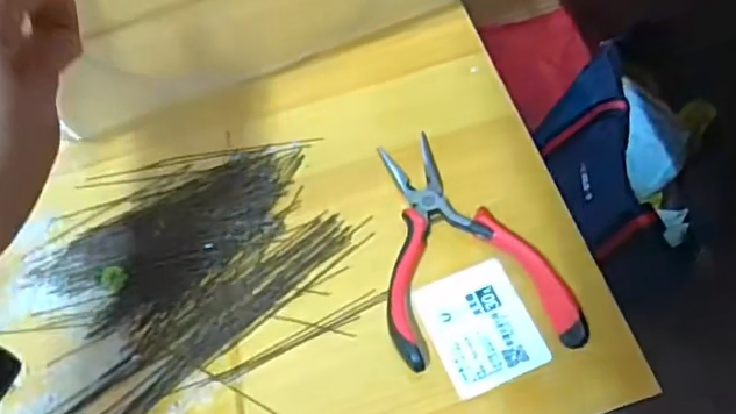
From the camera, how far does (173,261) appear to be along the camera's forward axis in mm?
346

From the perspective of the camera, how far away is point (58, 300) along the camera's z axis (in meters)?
0.34

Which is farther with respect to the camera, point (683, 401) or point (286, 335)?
point (683, 401)

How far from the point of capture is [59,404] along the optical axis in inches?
12.39

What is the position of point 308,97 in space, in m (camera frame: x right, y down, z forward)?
(-0.035, -0.065, 0.396)

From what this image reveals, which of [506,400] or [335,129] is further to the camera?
[335,129]

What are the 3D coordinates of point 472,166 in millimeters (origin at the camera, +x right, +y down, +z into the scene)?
(59, -22, 371)

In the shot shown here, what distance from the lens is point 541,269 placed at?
0.33 metres

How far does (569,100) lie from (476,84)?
0.42m

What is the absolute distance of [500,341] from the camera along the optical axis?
323mm

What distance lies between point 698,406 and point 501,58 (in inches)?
21.76

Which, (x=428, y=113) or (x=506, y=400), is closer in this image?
(x=506, y=400)

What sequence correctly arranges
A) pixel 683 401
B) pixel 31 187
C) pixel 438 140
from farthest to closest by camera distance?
pixel 683 401 > pixel 438 140 > pixel 31 187

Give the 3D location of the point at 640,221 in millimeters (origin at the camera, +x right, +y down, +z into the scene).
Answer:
(266, 15, 647)

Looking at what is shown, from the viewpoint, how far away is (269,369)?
320 millimetres

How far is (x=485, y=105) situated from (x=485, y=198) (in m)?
0.06

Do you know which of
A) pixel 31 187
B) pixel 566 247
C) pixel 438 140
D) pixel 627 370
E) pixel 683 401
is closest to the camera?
pixel 31 187

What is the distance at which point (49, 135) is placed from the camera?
224mm

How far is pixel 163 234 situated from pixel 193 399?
0.09 metres

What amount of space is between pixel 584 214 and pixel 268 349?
19.20 inches

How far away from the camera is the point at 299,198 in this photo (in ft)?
1.19

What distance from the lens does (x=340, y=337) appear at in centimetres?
32.6

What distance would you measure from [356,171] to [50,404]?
0.20 meters
